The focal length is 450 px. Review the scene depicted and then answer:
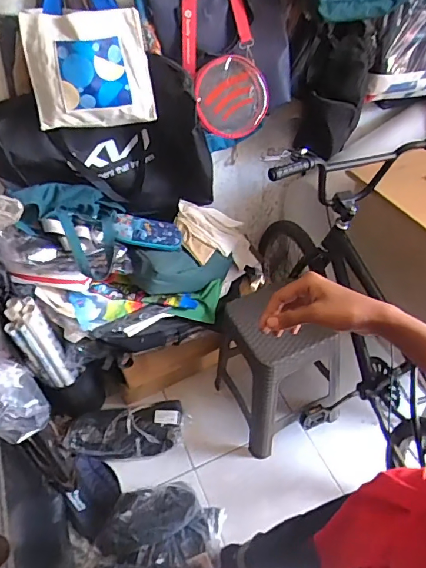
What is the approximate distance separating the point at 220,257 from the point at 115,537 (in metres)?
0.854

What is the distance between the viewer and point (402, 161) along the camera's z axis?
4.182 feet

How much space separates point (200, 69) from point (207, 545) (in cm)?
130.2

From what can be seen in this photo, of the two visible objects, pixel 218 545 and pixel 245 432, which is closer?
pixel 218 545

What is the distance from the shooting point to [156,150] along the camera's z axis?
4.157ft

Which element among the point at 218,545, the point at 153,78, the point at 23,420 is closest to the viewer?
the point at 23,420

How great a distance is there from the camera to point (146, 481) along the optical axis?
4.934 feet

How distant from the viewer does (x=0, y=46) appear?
1019 millimetres

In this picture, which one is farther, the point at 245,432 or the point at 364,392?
the point at 245,432

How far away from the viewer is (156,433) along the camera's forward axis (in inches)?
60.03

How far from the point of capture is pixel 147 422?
1.535m

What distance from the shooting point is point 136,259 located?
4.357 feet

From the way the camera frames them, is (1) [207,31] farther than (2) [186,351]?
No

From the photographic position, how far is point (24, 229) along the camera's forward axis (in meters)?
1.177

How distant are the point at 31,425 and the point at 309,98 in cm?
111.3

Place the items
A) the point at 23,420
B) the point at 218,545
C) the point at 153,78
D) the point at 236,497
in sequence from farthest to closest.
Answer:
the point at 236,497, the point at 218,545, the point at 153,78, the point at 23,420

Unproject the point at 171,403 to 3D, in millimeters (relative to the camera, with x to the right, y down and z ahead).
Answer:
(-144, 417, 1589)

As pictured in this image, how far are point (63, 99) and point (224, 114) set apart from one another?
42.3 cm

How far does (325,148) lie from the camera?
153.6cm

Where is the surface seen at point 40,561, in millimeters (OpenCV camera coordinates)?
(-462, 742, 1250)

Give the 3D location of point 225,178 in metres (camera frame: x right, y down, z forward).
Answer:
(0.046, -0.376, 1.575)

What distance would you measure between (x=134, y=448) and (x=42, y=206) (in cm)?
83.2

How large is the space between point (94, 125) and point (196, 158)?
1.037ft
